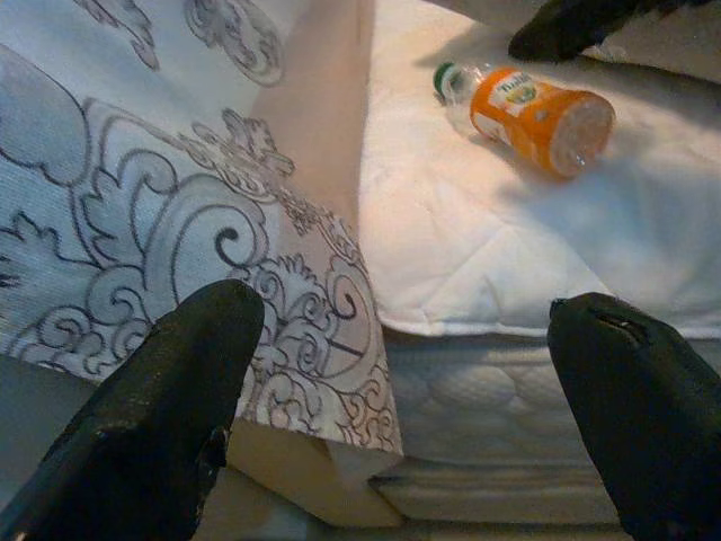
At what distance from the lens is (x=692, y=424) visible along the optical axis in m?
0.06

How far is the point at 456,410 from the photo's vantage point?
1.270 ft

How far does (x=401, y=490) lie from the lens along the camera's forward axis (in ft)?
1.75

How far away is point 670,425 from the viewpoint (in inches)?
2.50

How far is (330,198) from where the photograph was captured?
1.157 feet

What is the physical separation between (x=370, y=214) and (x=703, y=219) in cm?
22.9

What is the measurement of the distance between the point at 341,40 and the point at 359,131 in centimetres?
16.4

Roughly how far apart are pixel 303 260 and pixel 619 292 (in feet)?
0.70

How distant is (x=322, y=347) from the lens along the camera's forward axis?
0.25 meters

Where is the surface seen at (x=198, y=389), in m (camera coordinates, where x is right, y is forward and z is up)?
(-0.025, 0.070, -0.018)

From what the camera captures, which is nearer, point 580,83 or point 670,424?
point 670,424

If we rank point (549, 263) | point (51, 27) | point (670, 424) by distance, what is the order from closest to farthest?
1. point (670, 424)
2. point (51, 27)
3. point (549, 263)

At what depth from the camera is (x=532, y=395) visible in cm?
36.2

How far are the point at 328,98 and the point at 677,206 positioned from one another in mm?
302

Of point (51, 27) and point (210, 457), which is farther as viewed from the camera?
point (51, 27)

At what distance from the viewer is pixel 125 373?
6.5 centimetres

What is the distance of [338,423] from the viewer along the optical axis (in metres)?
0.24

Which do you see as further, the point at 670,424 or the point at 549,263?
the point at 549,263

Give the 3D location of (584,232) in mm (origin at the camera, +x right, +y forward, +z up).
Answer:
(153, 315, 26)

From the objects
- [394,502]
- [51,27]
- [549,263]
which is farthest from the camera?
[394,502]

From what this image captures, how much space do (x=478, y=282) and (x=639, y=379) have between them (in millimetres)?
251

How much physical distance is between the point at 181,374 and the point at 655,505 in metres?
0.07

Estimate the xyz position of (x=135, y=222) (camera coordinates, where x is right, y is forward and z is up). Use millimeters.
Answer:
(-94, 189, 20)
